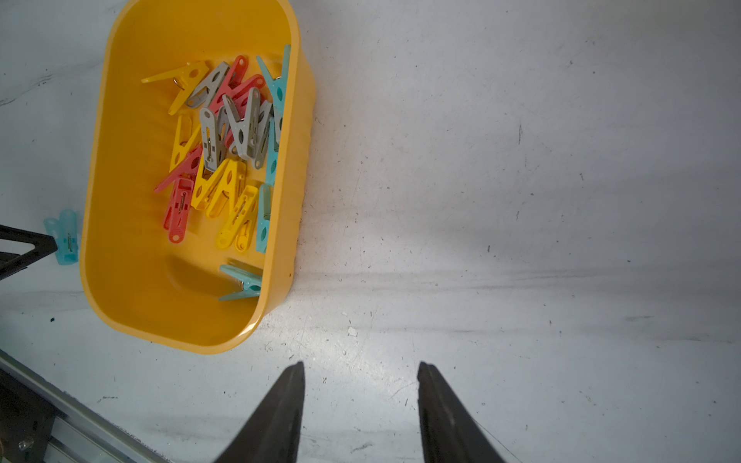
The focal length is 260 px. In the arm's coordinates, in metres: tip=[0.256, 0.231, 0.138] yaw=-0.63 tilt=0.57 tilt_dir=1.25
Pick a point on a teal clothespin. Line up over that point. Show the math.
Teal clothespin: pixel (63, 228)
Going straight down, the gripper lands at: (392, 308)
Gap right in the picture ≈ -0.375 m
Gap up in the picture ≈ 0.067 m
Picture right, in the arm's axes = (cos(yaw), sin(yaw)) = (cos(-0.63), sin(-0.63)) = (0.808, -0.589)
Picture up, in the arm's axes = (-sin(yaw), cos(yaw)) = (0.589, 0.808)
Move = gap right × picture right + gap up × picture up = -0.375 × (0.808, -0.589) + 0.067 × (0.589, 0.808) = (-0.264, 0.275) m
New position = tip + move = (0.256, 0.231) + (-0.264, 0.275) = (-0.008, 0.506) m
Distance to move = √((-0.264)² + 0.275²) = 0.381 m
Lined up already (within 0.02 m)? 0.381 ≥ 0.02, so no
